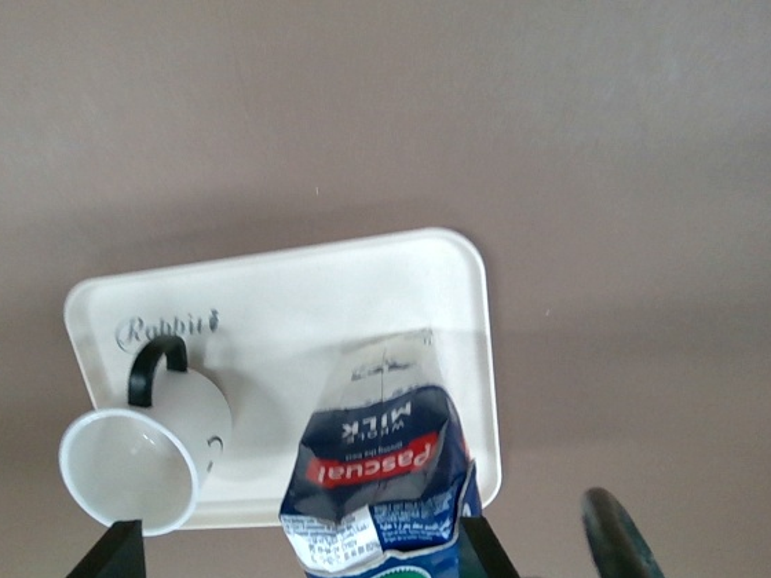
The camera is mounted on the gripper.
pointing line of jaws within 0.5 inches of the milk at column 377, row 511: Nope.
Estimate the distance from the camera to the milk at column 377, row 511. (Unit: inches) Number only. 7.2
